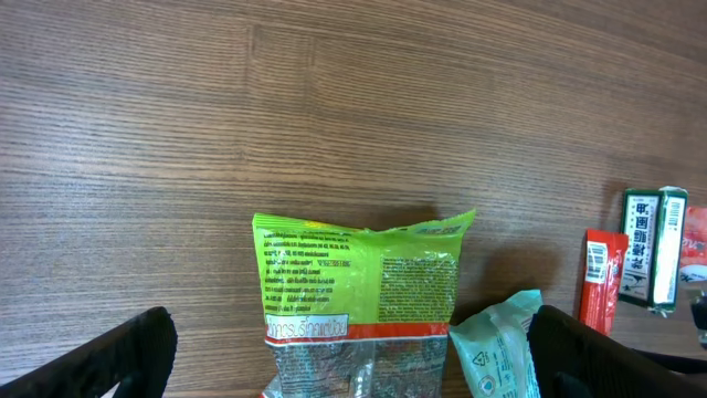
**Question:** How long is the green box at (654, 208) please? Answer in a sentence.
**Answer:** Judging from the image, the green box at (654, 208) is about 9.3 cm long.

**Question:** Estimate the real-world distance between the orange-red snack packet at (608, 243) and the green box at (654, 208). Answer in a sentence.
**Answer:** The distance separating the orange-red snack packet at (608, 243) and the green box at (654, 208) is roughly 4.4 cm.

